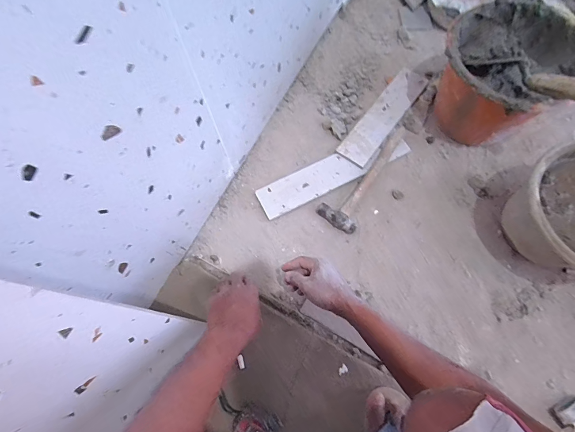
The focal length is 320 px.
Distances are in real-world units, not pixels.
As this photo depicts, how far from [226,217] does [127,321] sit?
0.37 meters

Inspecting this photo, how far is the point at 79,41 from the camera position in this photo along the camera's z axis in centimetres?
26.6

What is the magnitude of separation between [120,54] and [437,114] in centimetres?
71.7

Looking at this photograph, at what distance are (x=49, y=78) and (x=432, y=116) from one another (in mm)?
772

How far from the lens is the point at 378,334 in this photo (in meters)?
0.47

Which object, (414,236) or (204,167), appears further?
(414,236)

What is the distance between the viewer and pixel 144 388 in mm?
445

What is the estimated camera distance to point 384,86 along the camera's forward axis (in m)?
0.82

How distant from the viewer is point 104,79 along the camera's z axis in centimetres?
30.5

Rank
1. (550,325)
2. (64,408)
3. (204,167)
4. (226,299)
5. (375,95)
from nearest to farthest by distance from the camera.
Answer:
1. (64,408)
2. (226,299)
3. (204,167)
4. (550,325)
5. (375,95)

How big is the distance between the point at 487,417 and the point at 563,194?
54.6 cm

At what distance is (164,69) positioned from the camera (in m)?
0.37

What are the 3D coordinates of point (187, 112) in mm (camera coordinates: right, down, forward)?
(-144, -149, 453)

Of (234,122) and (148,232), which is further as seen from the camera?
(234,122)

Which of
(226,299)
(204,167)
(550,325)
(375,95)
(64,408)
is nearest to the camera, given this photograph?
(64,408)

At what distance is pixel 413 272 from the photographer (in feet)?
2.21

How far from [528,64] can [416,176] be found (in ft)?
0.97

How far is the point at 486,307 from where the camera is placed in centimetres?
65.8

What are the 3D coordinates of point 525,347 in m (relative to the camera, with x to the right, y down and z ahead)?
(0.476, 0.263, 0.632)

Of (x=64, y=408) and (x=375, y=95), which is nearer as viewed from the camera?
(x=64, y=408)

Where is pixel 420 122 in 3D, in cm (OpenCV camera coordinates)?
(33.1, -23.3, 78.5)

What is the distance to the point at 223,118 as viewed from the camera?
1.827 feet

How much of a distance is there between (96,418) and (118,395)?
3.0 centimetres
